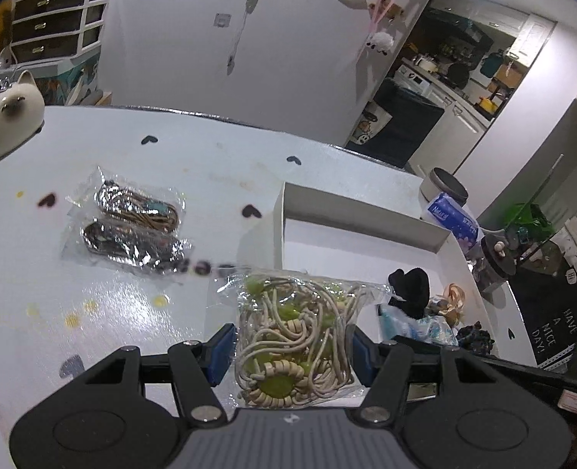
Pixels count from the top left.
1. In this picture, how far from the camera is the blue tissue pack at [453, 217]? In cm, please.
approximately 49.2 cm
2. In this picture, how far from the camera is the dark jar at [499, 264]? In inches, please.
approximately 16.3 in
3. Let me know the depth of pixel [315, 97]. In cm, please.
approximately 110.0 cm
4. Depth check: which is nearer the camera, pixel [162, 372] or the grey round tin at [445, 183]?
pixel [162, 372]
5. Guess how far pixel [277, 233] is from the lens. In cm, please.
approximately 34.4 cm
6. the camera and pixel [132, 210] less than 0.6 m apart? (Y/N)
Y
